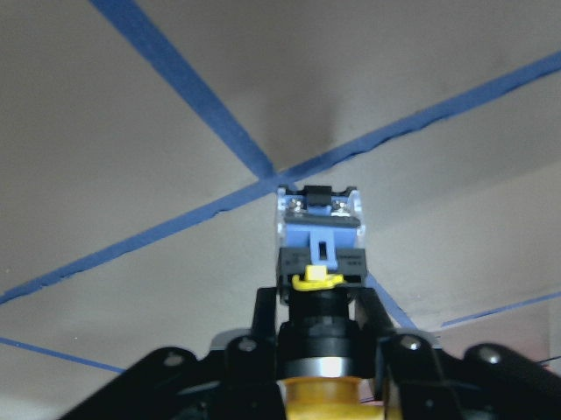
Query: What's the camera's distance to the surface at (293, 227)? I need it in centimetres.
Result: approximately 14cm
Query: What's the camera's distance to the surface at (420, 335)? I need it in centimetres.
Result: approximately 11cm
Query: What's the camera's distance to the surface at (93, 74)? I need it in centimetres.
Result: approximately 13cm
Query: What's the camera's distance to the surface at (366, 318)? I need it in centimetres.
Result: approximately 13cm
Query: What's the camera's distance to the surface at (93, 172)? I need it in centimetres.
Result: approximately 16cm
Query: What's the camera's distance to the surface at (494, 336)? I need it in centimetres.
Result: approximately 39cm
